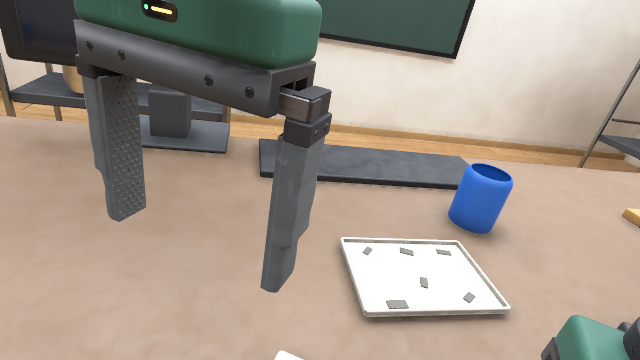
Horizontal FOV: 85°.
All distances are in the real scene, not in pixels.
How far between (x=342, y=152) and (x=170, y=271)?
53.1cm

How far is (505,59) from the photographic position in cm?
336.5

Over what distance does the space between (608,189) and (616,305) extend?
0.61 m

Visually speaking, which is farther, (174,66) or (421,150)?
(421,150)

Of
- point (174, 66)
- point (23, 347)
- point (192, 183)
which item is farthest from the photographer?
point (192, 183)

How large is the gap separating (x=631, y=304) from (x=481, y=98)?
331.1 centimetres

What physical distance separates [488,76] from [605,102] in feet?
4.96

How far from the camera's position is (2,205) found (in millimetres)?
538

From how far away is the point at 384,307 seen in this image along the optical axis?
0.48m

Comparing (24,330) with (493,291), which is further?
(493,291)

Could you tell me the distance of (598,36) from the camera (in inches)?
134.16

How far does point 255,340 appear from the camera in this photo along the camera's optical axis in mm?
409

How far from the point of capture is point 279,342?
0.41 m

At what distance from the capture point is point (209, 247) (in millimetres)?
533

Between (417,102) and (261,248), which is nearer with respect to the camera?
(261,248)

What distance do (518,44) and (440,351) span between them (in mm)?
3671

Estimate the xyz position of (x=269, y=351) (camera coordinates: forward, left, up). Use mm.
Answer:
(400, 58, -196)

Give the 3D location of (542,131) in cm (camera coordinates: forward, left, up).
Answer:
(385.3, -244.8, 53.4)

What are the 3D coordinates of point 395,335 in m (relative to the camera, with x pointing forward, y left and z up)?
(0.448, -0.097, -0.199)

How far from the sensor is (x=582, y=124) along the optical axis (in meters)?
3.90

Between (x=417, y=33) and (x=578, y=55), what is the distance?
5.762ft

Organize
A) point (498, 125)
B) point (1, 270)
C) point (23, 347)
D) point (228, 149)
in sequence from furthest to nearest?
point (498, 125), point (228, 149), point (1, 270), point (23, 347)

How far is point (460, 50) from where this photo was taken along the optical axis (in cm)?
324.8
